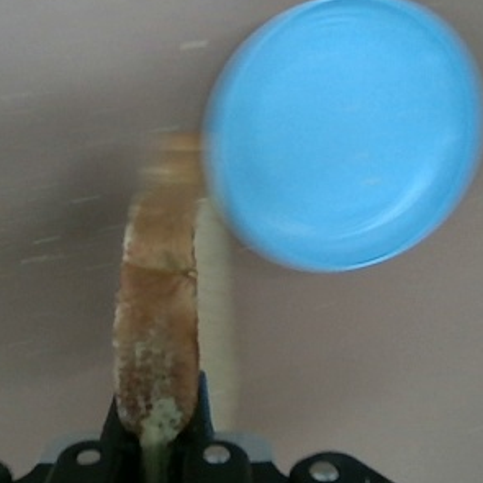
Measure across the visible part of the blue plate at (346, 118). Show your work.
True size ≈ 20.5 cm
Edges: (207, 132), (482, 132)
Size in pixels = 482 - 207 = 275 px
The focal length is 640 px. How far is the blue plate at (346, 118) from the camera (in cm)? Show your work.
Distance = focal length · true size / size in pixels = 640 · 20.5 / 275 = 47.7 cm
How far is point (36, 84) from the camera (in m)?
0.424
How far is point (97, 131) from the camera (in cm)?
43.8
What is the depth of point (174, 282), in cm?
13.3
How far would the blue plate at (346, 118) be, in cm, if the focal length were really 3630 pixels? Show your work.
Distance = focal length · true size / size in pixels = 3630 · 20.5 / 275 = 270.6 cm
